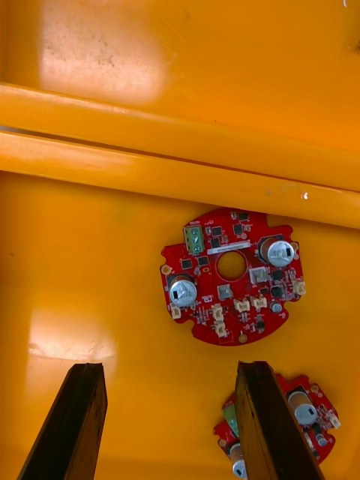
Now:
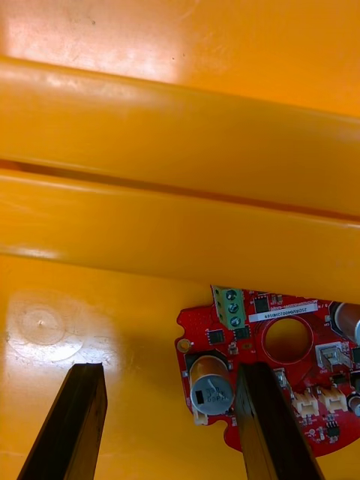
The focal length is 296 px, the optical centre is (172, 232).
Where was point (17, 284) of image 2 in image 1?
[56, 229]
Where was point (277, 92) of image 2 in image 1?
[222, 109]
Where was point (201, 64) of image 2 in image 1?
[177, 92]
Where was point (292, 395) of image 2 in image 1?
[234, 302]
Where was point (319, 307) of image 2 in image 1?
[251, 244]
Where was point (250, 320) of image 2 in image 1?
[208, 253]
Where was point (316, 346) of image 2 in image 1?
[250, 270]
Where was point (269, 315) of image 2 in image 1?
[220, 249]
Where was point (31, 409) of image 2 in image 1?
[59, 321]
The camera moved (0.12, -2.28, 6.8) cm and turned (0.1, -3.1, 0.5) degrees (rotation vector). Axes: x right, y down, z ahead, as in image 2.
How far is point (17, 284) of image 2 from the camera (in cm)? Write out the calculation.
Match in image 1: (56, 229)
Lens distortion: small
With the camera's turn undone = (56, 229) rotated by (-0.1, 3.1, -0.5) degrees = (74, 230)
Disparity in x = 74 - 17 = 57 px
Pixels from centre = 74 - 172 = -98 px
Depth = (focal length × move right - pixels from centre × move ahead) / disparity = (296 × 0.12 - (-98) × 6.8) / 57 = (35.52 - (-666.4)) / 57 = 701.92 / 57 = 12.3 cm
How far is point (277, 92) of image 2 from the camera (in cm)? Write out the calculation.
Match in image 1: (222, 109)
Lens distortion: small
With the camera's turn undone = (222, 109) rotated by (-0.1, 3.1, -0.5) degrees = (238, 108)
Disparity in x = 238 - 277 = -39 px
Pixels from centre = 238 - 172 = 66 px
Depth = (focal length × move right - pixels from centre × move ahead) / disparity = (296 × 0.12 - 66 × 6.8) / (-39) = (35.52 - 448.8) / (-39) = -413.28 / (-39) = 10.6 cm
